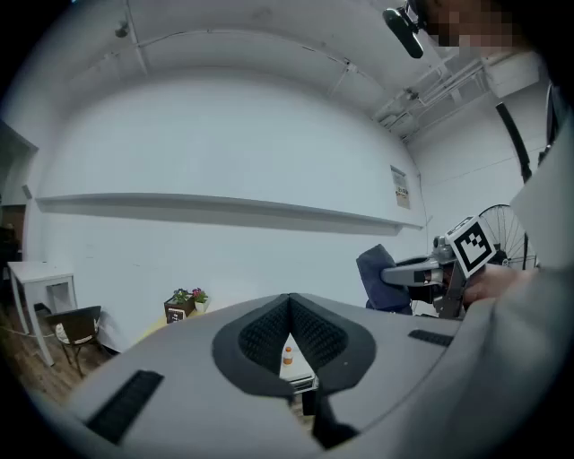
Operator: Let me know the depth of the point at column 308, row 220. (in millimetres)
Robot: approx. 1128 mm
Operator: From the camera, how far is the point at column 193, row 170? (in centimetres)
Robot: approx. 73.8 cm
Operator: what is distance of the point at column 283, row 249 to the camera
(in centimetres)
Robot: approx. 103.1 cm
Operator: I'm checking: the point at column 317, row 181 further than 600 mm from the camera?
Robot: yes
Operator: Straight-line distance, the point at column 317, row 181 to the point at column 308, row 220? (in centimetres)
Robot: approx. 32.2 cm
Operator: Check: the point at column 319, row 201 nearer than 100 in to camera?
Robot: yes
